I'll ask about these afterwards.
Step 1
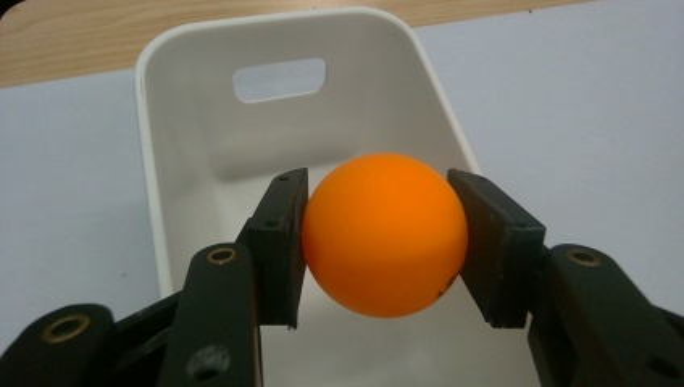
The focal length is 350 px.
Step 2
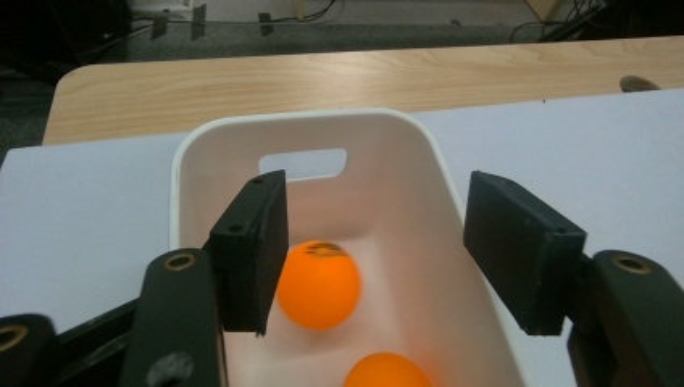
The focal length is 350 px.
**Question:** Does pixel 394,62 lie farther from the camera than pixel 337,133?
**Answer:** Yes.

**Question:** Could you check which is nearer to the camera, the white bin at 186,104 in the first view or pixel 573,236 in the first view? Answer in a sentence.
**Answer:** Comparing the white bin at 186,104 in the first view with pixel 573,236 in the first view, the nearer to the camera is the white bin at 186,104 in the first view.

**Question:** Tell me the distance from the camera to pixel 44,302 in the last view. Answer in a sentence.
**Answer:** Pixel 44,302 in the last view sits 186 mm from the camera.

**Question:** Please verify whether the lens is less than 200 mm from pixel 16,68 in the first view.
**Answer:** No.

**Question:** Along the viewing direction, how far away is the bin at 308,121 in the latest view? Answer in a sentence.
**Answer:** The camera sees the bin at 308,121 in the latest view at a depth of 141 mm.

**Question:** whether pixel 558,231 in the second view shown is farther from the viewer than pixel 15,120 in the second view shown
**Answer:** No.

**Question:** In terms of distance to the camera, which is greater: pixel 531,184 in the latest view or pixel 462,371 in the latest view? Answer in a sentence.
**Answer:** Between pixel 531,184 in the latest view and pixel 462,371 in the latest view, the one lying at greater depth is pixel 531,184 in the latest view.

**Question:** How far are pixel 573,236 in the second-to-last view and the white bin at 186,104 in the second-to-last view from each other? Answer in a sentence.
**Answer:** The real-world distance between pixel 573,236 in the second-to-last view and the white bin at 186,104 in the second-to-last view is approximately 228 mm.

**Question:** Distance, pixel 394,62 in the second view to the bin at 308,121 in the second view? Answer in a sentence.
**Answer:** The segment joining pixel 394,62 in the second view and the bin at 308,121 in the second view has a length of 236 mm.

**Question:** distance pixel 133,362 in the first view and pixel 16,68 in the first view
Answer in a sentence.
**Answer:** As the crow flies, pixel 133,362 in the first view to pixel 16,68 in the first view is 282 mm.

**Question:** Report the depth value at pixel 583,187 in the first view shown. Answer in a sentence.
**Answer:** The estimated depth of pixel 583,187 in the first view shown from the camera is 230 mm.

